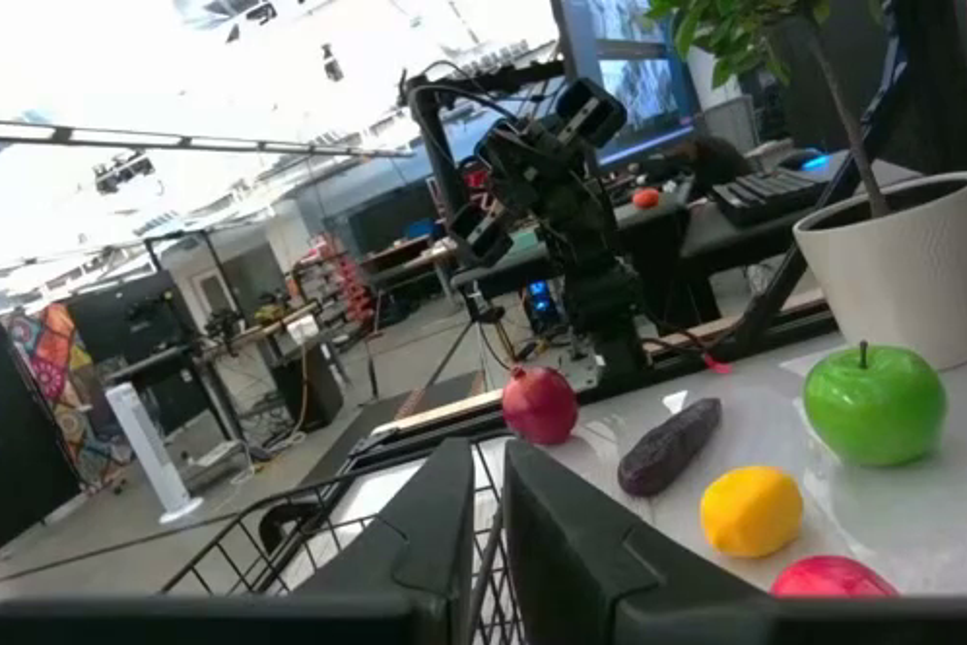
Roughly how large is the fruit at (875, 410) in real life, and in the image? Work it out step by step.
Actual span ≈ 6.5 cm
Endpoints: (875, 346), (875, 465)
Span in pixels = 465 - 346 = 119 px
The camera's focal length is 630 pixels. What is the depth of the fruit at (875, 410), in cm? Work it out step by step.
Depth = focal length × actual span / span in pixels = 630 × 6.5 / 119 = 34.4 cm
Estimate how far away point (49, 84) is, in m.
3.870
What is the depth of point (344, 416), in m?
3.866
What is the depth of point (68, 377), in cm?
420.5
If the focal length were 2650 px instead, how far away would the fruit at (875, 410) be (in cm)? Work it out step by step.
Depth = focal length × actual span / span in pixels = 2650 × 6.5 / 119 = 144.7 cm
